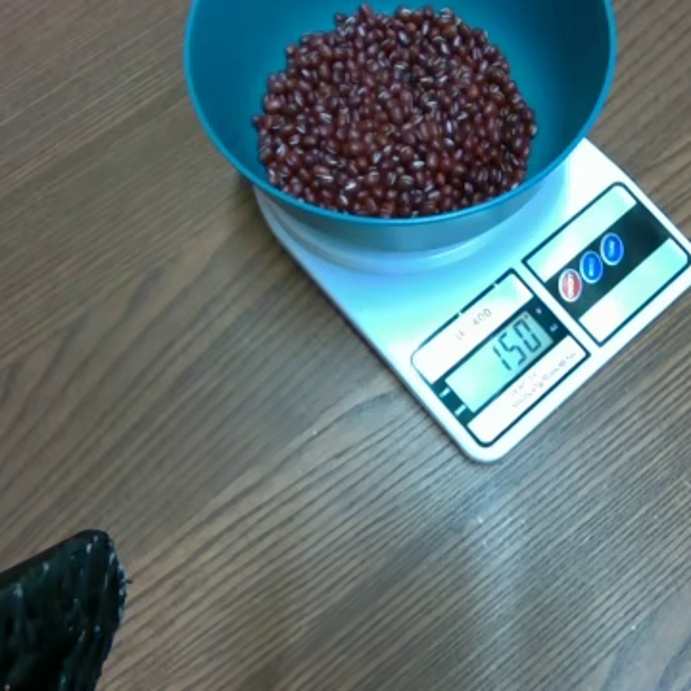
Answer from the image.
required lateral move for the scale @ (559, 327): right
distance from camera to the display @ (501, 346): 291 mm
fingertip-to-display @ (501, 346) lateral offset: 35 mm right
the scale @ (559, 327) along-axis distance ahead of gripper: 198 mm
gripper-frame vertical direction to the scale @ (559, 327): down
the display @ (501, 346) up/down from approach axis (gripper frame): 55 mm down
